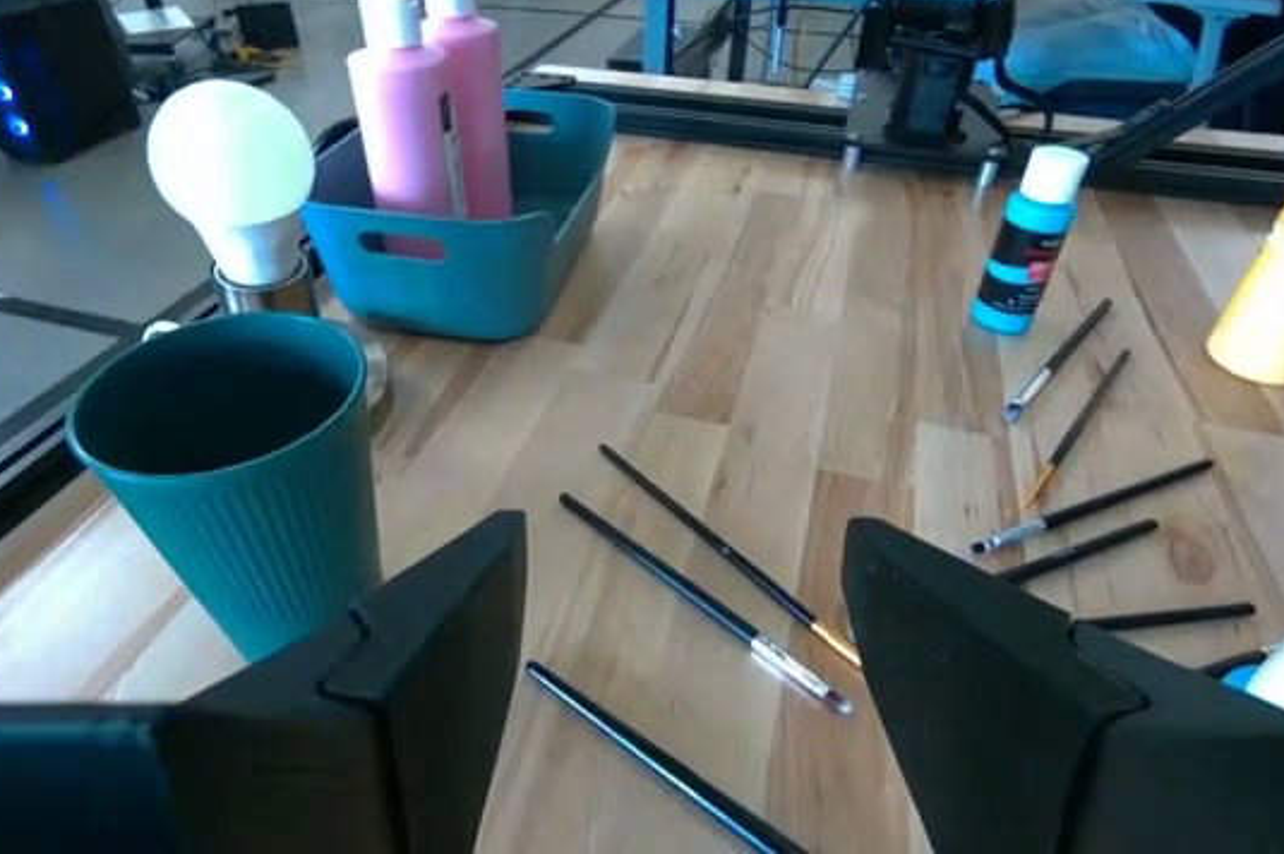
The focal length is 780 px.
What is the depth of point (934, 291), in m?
0.484
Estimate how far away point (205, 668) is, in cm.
27.2
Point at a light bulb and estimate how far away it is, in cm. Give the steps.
Location: (229, 149)
Edges: (188, 218), (302, 131)
Size in the image = sqrt((302 - 188)^2 + (218 - 131)^2) = 143 px
Physical size: about 5.5 cm
Depth = focal length * physical size / size in the image = 780 * 5.5 / 143 = 30.0 cm
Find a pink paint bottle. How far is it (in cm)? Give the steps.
Location: (406, 118)
Edges: (355, 112), (447, 97)
Size in the image = sqrt((447 - 355)^2 + (112 - 97)^2) = 93 px
Physical size: about 4.5 cm
Depth = focal length * physical size / size in the image = 780 * 4.5 / 93 = 37.7 cm
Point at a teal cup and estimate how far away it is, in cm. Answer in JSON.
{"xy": [219, 437], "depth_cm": 26.7}
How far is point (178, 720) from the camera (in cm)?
3.6
